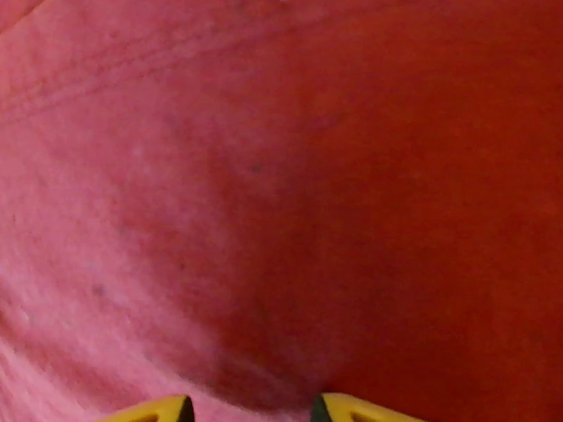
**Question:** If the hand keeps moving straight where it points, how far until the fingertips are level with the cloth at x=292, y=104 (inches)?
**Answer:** 0.9

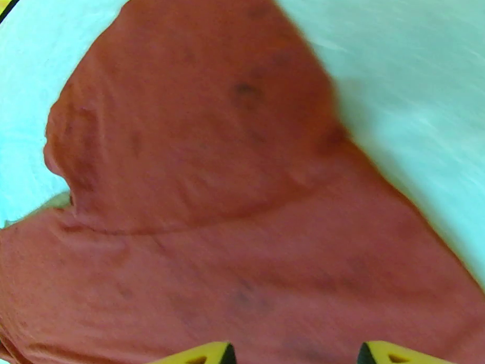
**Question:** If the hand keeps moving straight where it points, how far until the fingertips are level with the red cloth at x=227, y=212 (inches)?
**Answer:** 3.7

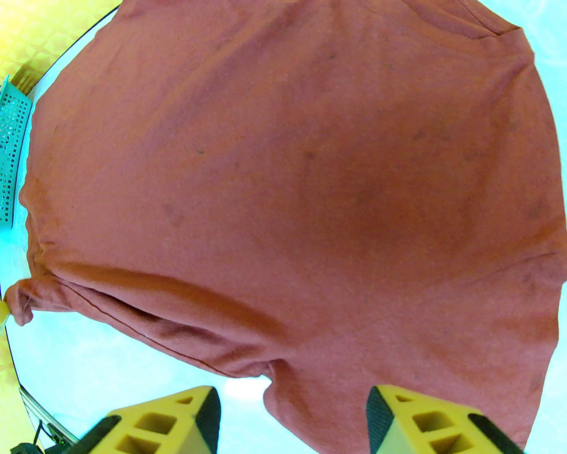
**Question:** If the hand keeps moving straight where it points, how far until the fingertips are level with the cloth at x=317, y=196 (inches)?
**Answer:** 4.7

